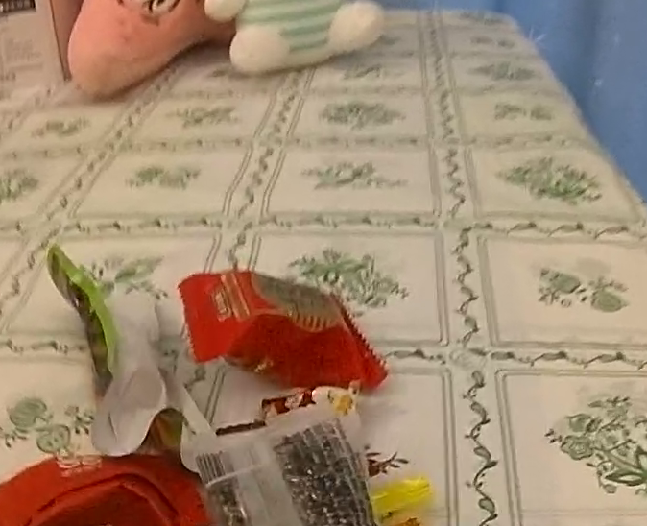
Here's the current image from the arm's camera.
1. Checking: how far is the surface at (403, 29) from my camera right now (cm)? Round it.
Approximately 61 cm.
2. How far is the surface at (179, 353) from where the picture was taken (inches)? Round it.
Approximately 11 in.
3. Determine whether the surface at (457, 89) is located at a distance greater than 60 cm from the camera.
No.
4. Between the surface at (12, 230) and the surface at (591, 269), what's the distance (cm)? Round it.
Approximately 28 cm.
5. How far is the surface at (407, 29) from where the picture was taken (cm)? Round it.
Approximately 61 cm.
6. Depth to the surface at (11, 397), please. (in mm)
Approximately 252 mm.
